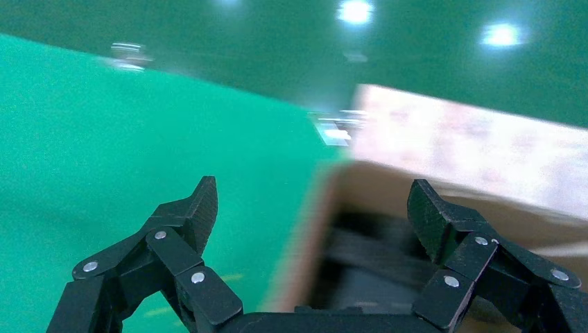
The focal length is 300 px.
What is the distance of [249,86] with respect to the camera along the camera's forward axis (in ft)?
2.298

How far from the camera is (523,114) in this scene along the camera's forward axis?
0.557m

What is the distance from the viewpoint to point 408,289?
47.4 cm
